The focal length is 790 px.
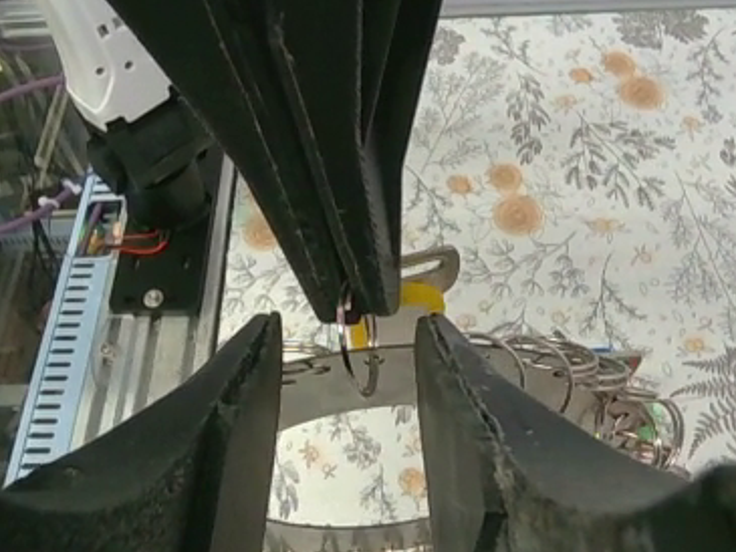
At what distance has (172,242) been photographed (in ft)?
2.060

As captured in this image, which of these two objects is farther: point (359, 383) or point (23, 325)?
point (23, 325)

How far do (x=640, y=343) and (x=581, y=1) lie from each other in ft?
1.335

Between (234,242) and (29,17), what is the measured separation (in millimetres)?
386

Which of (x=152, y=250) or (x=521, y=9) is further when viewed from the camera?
(x=521, y=9)

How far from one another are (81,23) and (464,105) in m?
0.359

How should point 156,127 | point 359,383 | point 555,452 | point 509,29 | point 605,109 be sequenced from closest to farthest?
1. point 555,452
2. point 359,383
3. point 156,127
4. point 605,109
5. point 509,29

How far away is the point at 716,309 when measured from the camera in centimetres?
58.3

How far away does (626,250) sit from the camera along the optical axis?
614 millimetres

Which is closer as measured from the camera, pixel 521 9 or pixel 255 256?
pixel 255 256

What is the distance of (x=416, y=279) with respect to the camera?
0.598 ft

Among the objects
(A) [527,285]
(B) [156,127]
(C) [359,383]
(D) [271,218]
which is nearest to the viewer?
(D) [271,218]

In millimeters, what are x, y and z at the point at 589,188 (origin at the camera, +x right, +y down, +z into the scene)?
(181, -72, 647)

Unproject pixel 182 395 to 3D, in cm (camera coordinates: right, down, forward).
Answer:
(-2.4, 1.5, 10.1)

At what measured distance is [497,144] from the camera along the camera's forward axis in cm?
67.8

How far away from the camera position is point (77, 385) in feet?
1.878

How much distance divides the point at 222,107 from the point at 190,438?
0.205 feet

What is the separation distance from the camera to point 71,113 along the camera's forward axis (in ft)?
2.374

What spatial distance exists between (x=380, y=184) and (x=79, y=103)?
0.400m

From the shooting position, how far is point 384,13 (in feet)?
0.460

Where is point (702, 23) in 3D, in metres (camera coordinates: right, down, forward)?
(0.322, -0.244, 0.748)

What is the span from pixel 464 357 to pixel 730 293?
21.08 inches

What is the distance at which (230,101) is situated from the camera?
12.9 cm
